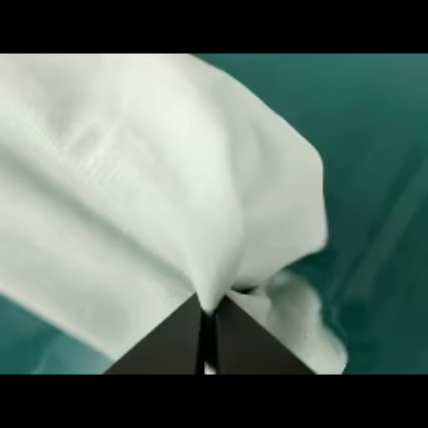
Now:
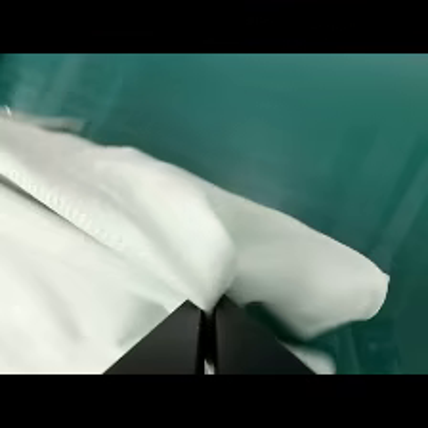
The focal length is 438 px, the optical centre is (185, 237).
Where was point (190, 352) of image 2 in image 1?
on the gripper
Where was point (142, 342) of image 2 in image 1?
on the gripper
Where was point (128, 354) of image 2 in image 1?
on the gripper
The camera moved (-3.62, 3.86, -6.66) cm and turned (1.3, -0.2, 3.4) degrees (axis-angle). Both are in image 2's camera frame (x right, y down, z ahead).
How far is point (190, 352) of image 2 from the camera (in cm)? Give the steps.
Same point in image 1: it moves with the camera, so can't triangulate
Estimated depth ≈ 11.6 cm
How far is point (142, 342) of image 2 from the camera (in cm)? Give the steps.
Same point in image 1: it moves with the camera, so can't triangulate
Estimated depth ≈ 12.0 cm
